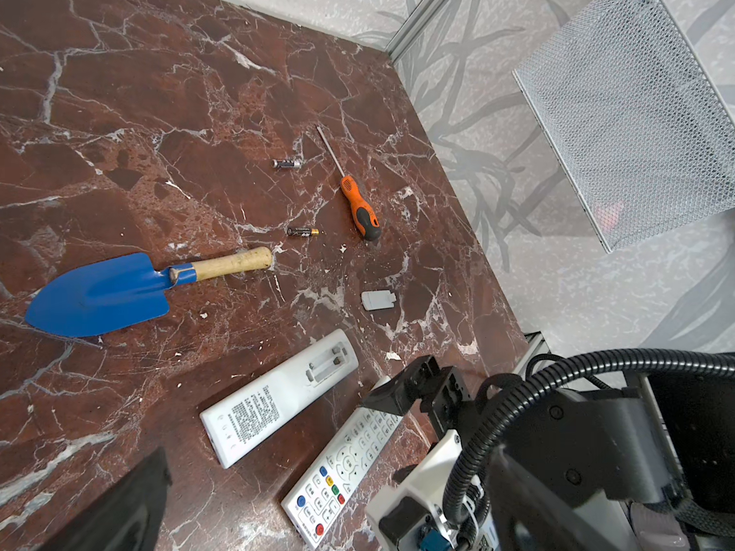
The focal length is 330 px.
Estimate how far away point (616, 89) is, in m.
0.557
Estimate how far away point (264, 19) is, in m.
0.531
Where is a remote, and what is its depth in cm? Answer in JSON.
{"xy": [247, 416], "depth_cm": 29.6}
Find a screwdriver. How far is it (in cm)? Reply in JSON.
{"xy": [362, 213], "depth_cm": 48.0}
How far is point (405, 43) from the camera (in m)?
0.782
